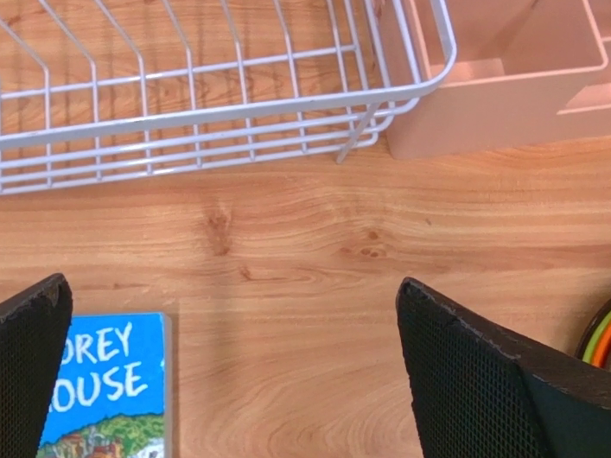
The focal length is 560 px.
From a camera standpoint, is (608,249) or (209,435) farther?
(608,249)

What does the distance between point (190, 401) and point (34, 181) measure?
0.544 feet

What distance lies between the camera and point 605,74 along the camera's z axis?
34.7cm

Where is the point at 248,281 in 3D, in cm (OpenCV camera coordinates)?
(-3.4, 3.0, 32.6)

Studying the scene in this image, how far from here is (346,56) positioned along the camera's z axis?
36.8 cm

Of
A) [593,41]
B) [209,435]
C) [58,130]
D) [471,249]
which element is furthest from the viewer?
[471,249]

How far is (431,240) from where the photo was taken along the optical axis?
0.34 m

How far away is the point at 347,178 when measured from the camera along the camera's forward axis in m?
0.35

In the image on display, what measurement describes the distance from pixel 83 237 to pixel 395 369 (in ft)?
0.65

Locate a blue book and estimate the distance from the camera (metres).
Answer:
(110, 423), 0.276 metres

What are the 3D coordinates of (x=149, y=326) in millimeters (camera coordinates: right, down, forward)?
(-83, 52, 289)

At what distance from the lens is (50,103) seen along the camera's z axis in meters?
0.35

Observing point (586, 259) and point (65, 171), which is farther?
point (586, 259)

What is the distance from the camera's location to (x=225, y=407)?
1.004 feet

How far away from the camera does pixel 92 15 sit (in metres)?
0.37

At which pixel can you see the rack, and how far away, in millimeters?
[144,124], 226 millimeters

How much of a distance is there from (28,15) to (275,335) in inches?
10.82

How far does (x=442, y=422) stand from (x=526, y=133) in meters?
0.26

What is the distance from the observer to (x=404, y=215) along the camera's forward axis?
1.124 feet
